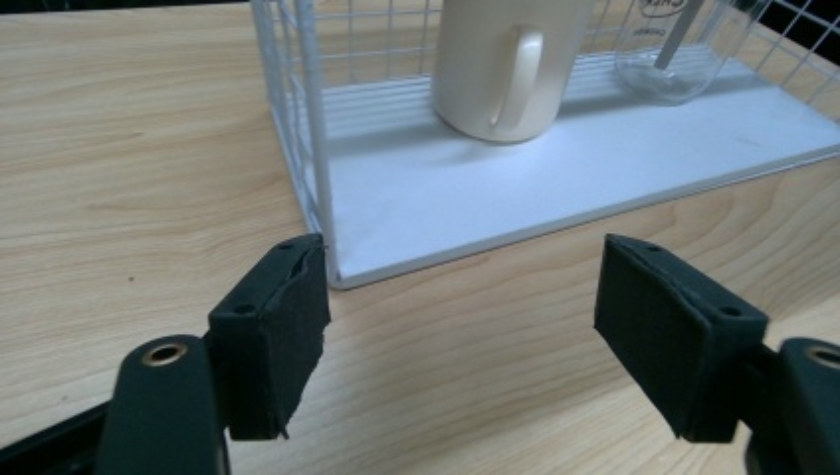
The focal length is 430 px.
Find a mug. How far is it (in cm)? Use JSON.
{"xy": [508, 40], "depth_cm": 21.5}
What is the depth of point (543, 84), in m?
0.240
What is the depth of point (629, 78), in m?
0.318
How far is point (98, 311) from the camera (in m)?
0.189
